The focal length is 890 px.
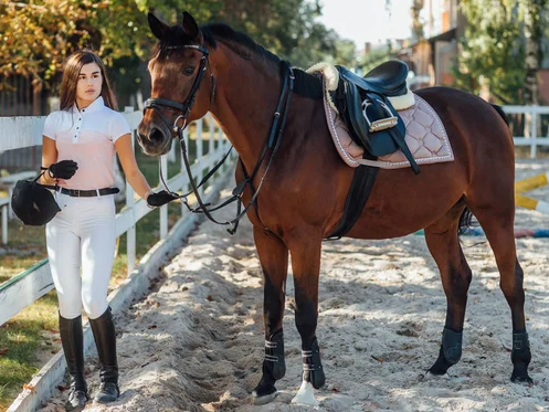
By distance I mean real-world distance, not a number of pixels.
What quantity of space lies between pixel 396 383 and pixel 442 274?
88 centimetres

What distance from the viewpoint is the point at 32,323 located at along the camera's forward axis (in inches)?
259

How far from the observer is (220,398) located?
4918 mm

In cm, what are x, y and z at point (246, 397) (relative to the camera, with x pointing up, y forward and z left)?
(-105, 491, 15)

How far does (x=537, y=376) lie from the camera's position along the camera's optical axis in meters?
5.18

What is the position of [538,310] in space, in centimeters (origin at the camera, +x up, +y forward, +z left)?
(-78, 671, -197)

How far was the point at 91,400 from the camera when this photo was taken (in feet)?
15.0

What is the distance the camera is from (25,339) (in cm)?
608

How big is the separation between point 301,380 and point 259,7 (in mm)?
17469

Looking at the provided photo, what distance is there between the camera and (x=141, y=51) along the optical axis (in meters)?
14.4

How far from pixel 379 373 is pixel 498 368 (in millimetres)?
724

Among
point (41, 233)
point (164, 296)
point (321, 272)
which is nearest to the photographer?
point (164, 296)

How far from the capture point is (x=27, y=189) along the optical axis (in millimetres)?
4273

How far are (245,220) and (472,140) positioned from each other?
7434 mm

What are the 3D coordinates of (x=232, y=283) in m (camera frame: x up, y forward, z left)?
(-0.70, 8.09, 0.38)

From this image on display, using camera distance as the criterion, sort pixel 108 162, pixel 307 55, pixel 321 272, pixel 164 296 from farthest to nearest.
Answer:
pixel 307 55 → pixel 321 272 → pixel 164 296 → pixel 108 162

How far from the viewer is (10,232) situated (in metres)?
11.3

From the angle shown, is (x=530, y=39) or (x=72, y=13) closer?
(x=72, y=13)

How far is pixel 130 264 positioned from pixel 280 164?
3.45 meters

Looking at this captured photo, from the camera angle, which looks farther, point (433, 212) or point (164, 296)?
point (164, 296)

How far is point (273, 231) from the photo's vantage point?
4657 millimetres

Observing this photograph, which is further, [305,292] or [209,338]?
[209,338]

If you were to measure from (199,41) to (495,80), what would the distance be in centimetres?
2389
